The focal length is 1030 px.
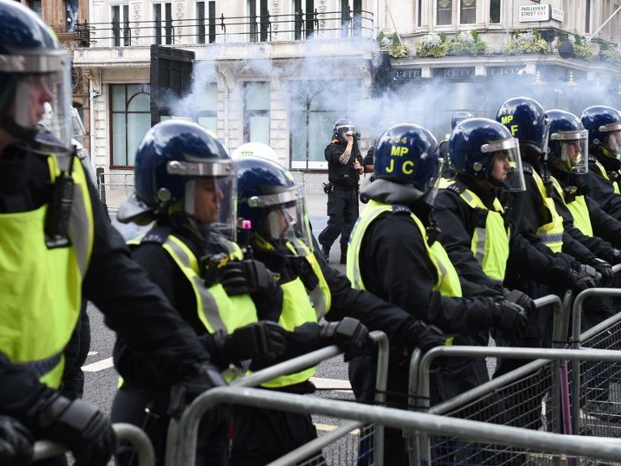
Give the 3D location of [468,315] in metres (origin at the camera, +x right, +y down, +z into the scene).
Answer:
(0.63, 0.33, 4.05)

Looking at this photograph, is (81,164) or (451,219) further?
(451,219)

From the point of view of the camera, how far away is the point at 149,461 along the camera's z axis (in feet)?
7.53

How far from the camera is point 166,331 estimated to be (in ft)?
8.98

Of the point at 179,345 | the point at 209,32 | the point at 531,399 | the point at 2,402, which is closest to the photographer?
the point at 2,402

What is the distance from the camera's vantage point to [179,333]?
2742 mm

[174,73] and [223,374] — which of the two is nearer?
[223,374]

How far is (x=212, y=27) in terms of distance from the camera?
33.4 m

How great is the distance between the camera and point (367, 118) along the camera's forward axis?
28.9m

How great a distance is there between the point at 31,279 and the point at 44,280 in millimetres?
41

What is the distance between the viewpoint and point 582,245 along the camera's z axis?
603 centimetres

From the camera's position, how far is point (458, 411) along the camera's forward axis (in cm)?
347

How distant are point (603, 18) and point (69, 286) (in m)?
31.4

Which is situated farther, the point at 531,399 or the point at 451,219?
the point at 451,219

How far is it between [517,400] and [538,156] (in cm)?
240

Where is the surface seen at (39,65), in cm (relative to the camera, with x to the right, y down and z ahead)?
(-66, -41, 250)

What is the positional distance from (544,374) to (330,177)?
9009 millimetres

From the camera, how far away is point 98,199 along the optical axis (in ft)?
9.67

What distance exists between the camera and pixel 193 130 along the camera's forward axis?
333cm

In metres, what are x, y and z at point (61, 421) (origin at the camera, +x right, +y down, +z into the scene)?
(-0.52, 0.40, 2.17)

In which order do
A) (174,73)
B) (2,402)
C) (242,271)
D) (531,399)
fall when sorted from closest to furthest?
(2,402) < (242,271) < (531,399) < (174,73)

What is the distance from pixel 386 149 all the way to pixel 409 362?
97 centimetres

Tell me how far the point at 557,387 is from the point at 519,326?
301 millimetres
